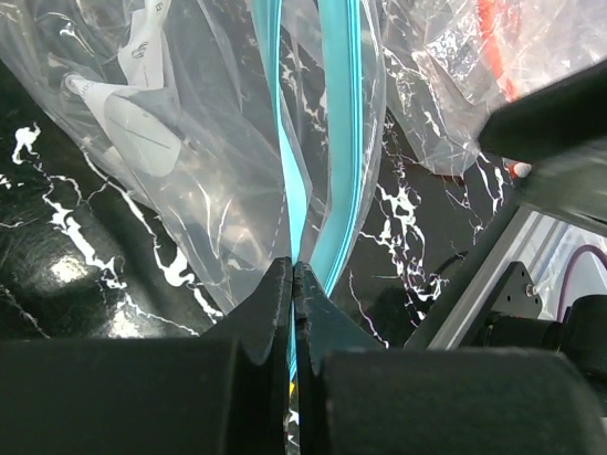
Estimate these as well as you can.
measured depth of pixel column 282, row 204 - 31 centimetres
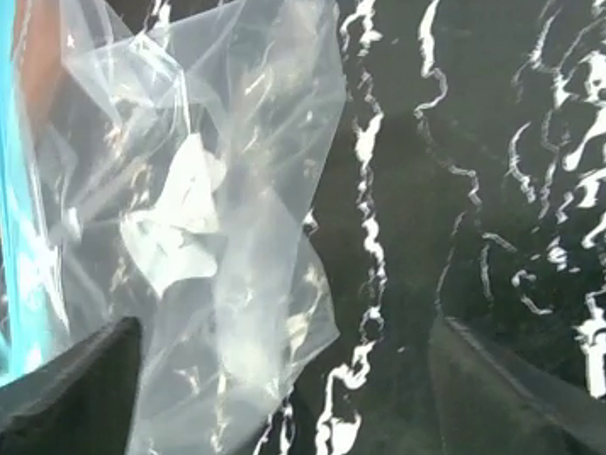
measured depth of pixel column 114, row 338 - 13 centimetres
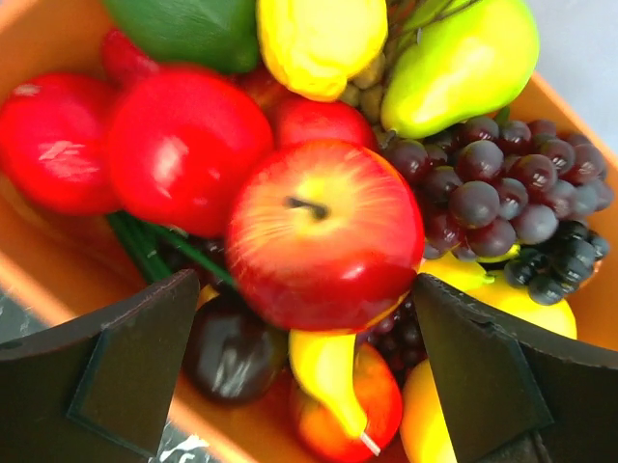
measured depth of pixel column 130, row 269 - 26 centimetres
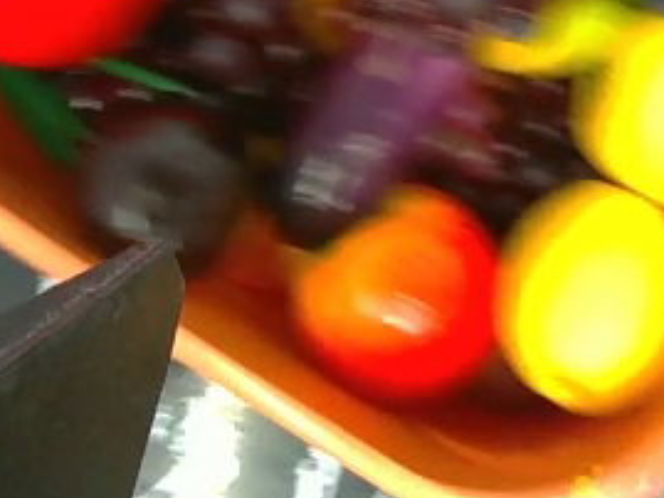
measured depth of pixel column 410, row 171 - 36 centimetres
